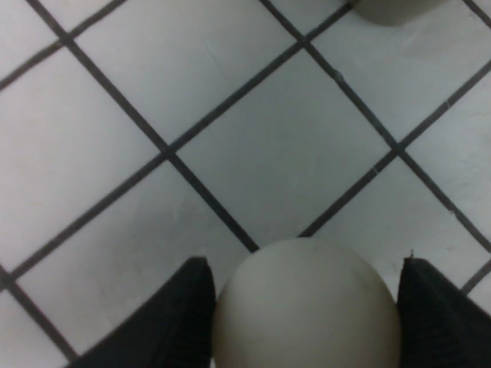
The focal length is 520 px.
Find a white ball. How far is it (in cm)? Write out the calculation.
Position in the image: (307, 312)
Edge pixels: (217, 303), (395, 303)
Apparent size = 395 − 217 = 178 px
Physical size ≈ 3.6 cm
Depth = focal length × physical size ÷ apparent size = 520 × 3.6 ÷ 178 = 10.5 cm
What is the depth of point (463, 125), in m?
0.149
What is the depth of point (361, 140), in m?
0.143
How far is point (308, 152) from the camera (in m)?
0.140
